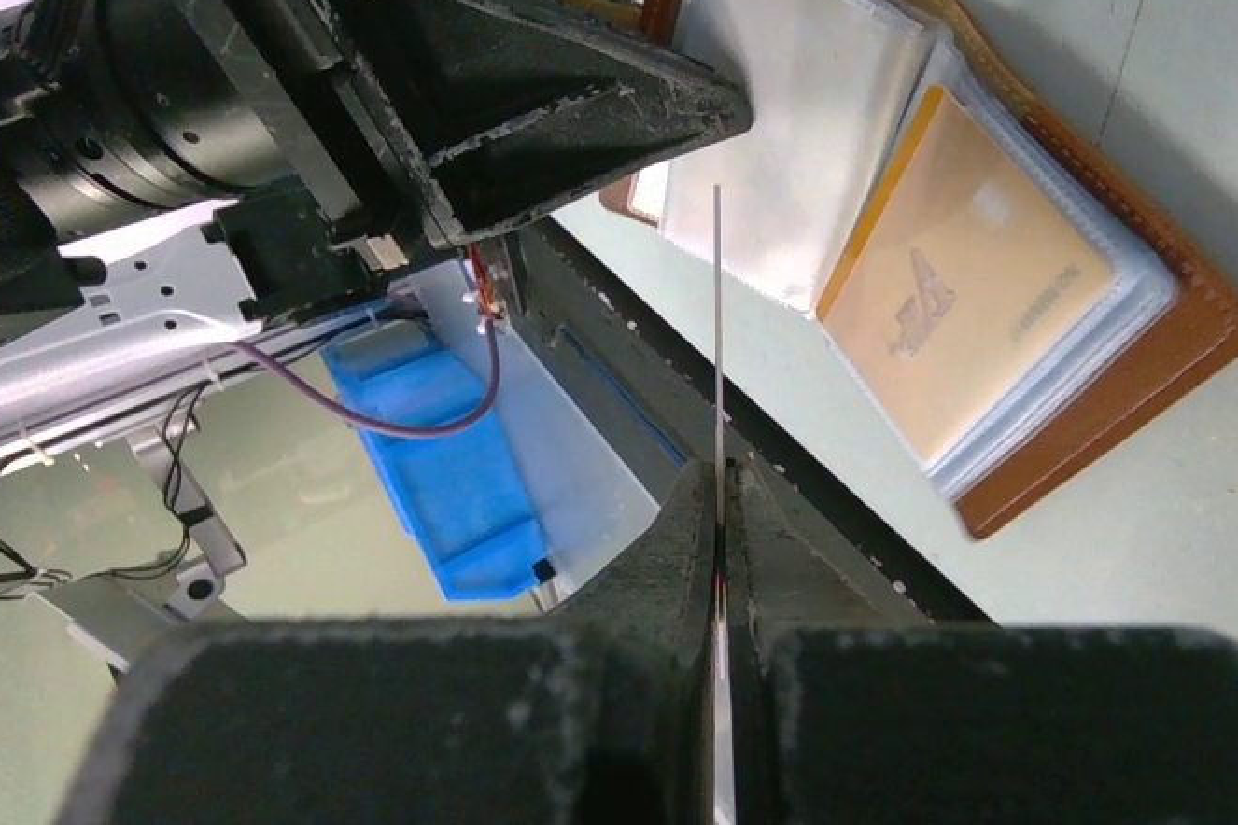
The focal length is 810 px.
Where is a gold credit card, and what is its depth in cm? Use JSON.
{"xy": [968, 279], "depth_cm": 17.9}
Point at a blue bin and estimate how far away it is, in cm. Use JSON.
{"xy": [452, 480], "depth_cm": 76.0}
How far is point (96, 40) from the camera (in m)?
0.181
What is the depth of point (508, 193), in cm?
21.1
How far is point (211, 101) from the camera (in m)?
0.185
